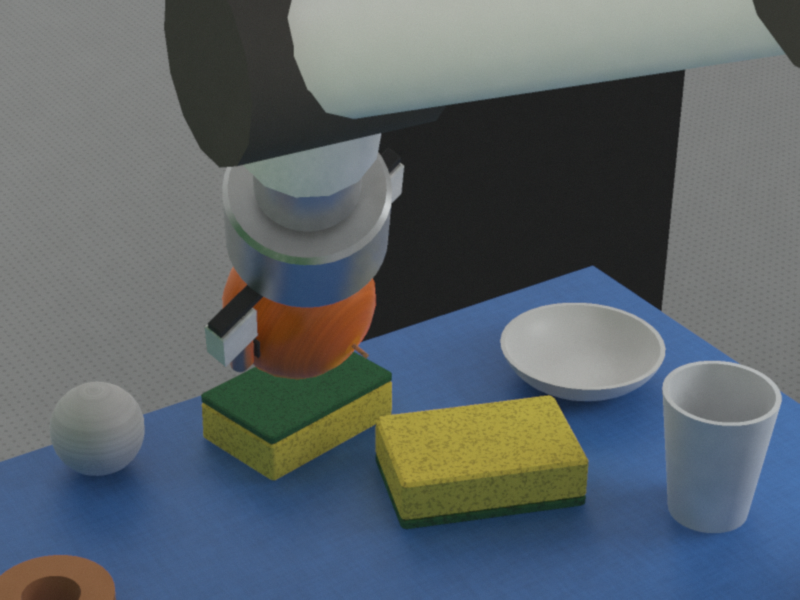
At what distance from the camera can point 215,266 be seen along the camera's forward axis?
3.254 m

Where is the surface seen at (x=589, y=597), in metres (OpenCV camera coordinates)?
(0.106, 0.166, 1.014)

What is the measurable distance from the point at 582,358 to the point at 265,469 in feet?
0.802

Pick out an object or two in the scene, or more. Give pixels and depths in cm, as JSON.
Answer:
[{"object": "bowl", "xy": [582, 350], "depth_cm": 123.0}]

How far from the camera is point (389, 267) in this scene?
8.387 ft

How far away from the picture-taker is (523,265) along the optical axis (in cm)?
270.4

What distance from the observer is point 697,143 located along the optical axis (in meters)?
3.717

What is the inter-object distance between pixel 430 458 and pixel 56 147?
8.927 feet

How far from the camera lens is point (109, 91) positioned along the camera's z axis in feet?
12.815

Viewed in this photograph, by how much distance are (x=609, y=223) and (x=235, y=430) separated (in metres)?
1.721

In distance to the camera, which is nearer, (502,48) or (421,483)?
(502,48)

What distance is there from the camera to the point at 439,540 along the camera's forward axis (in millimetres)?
1056

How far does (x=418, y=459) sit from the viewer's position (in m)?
1.069

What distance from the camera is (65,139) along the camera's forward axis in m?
3.699

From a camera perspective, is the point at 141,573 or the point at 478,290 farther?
the point at 478,290

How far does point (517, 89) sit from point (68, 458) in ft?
1.735

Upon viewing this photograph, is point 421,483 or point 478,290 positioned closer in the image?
point 421,483

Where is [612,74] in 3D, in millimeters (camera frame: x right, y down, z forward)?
(70, -74, 601)
